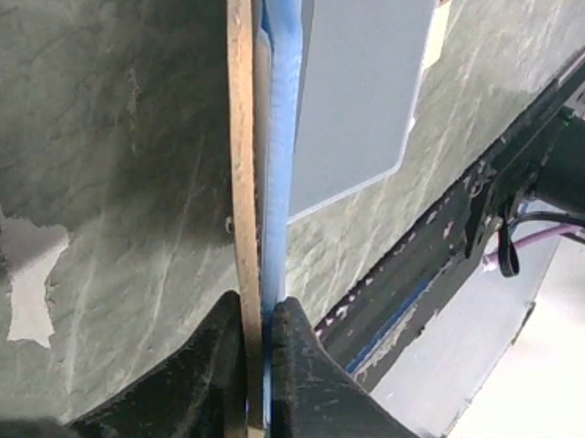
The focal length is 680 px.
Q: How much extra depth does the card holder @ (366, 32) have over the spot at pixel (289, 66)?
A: 1.5 inches.
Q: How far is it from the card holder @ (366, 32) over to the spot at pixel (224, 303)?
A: 3.7 inches.
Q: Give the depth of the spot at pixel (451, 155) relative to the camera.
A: 13.7 inches.
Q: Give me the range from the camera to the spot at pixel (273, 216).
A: 5.6 inches.
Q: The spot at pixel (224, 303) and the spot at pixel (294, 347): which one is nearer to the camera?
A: The spot at pixel (294, 347).
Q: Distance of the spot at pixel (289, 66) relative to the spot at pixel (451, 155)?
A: 8.4 inches.
